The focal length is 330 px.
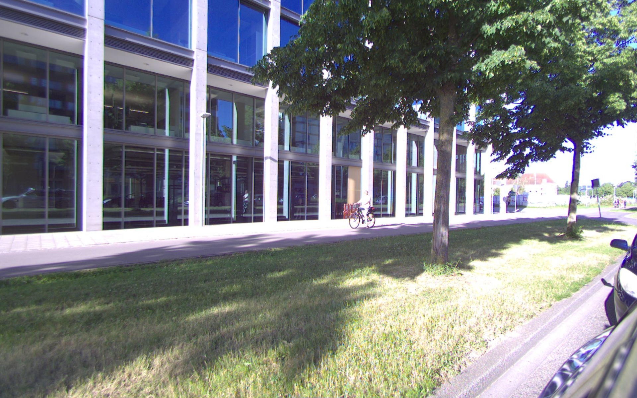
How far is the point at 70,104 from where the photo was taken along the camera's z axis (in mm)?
12679

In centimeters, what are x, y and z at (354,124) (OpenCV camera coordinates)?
(99, -168, 814)

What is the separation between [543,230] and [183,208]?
16.4 m

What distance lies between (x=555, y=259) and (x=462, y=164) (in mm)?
27960

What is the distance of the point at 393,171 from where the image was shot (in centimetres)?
2604

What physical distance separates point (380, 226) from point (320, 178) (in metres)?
4.85

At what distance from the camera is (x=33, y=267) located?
6452mm

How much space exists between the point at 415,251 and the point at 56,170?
13.2 metres

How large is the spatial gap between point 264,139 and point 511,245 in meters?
11.5

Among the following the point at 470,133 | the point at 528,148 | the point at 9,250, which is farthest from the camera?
the point at 470,133

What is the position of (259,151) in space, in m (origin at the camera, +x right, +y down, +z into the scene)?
(-3.01, -2.29, 17.95)

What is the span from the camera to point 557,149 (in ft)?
49.4

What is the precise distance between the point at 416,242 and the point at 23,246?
1074 centimetres

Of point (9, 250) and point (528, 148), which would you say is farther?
point (528, 148)

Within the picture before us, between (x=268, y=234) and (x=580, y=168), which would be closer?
(x=268, y=234)

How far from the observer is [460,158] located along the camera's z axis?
1301 inches

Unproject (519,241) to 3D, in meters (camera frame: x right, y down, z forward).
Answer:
(6.83, 1.48, 10.94)

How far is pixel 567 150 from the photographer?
15631 mm

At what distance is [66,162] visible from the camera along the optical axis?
12.7 m

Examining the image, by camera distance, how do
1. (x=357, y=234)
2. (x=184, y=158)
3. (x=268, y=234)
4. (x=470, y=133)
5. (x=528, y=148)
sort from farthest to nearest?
(x=184, y=158) > (x=470, y=133) > (x=528, y=148) > (x=357, y=234) > (x=268, y=234)

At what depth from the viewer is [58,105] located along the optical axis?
12.4 meters

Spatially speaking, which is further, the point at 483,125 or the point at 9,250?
the point at 483,125

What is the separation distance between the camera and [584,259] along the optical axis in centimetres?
754
